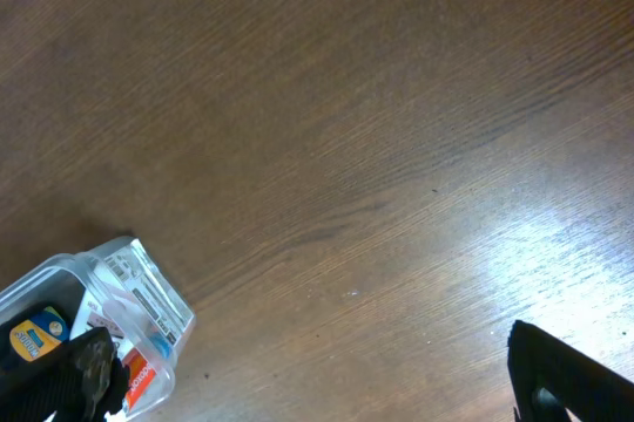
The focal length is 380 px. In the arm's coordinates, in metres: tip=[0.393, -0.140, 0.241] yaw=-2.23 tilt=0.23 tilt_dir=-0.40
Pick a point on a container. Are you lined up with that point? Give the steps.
Container: pixel (114, 271)
Where the gripper would land: (316, 191)
Offset right in the picture ≈ -0.157 m
Offset up in the picture ≈ -0.055 m
Picture right, in the arm's axes = (cos(yaw), sin(yaw)) = (cos(-2.23), sin(-2.23)) = (-0.612, -0.790)
Picture up, in the arm's axes = (-sin(yaw), cos(yaw)) = (0.790, -0.612)
Move = offset right × picture right + offset up × picture up = -0.157 × (-0.612, -0.790) + (-0.055) × (0.790, -0.612) = (0.053, 0.158) m
New position = tip + move = (0.393, -0.140) + (0.053, 0.158) = (0.446, 0.018) m
Distance to move = √(0.053² + 0.158²) = 0.167 m
Lined up (within 0.02 m)? 0.167 ≥ 0.02, so no
